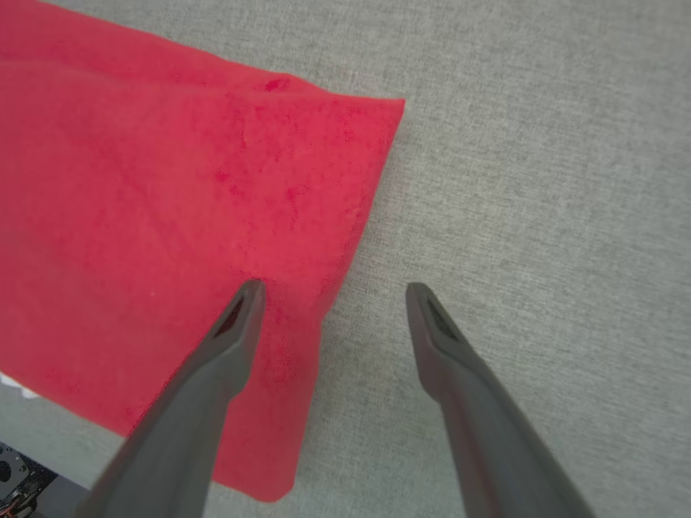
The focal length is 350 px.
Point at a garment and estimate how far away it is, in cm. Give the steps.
Pixel: (113, 201)
Edge pixels: (35, 392), (142, 31)
Size in pixels = √((142 - 35)² + (392 - 31)²) = 377 px
Real size ≈ 15.8 cm
Depth = focal length · real size / size in pixels = 350 · 15.8 / 377 = 14.7 cm
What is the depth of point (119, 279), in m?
0.139
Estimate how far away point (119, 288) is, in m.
0.140
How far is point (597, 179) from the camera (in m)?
0.128
